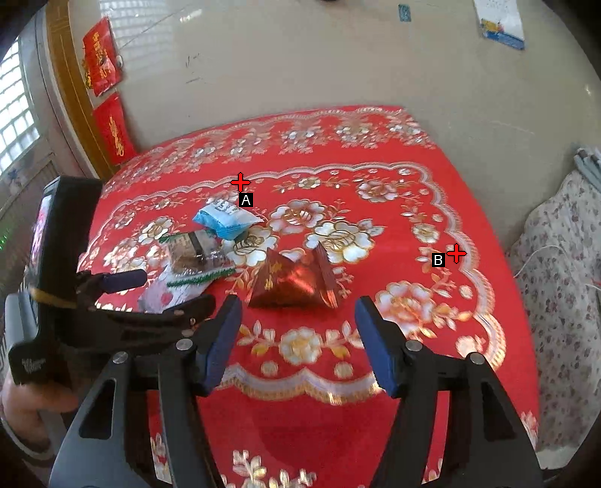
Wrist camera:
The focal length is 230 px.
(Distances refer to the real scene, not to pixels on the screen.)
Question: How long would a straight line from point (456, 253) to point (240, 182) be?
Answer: 288 millimeters

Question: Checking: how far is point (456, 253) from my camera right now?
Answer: 179 millimeters

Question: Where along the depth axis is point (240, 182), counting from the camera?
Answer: 319 millimeters

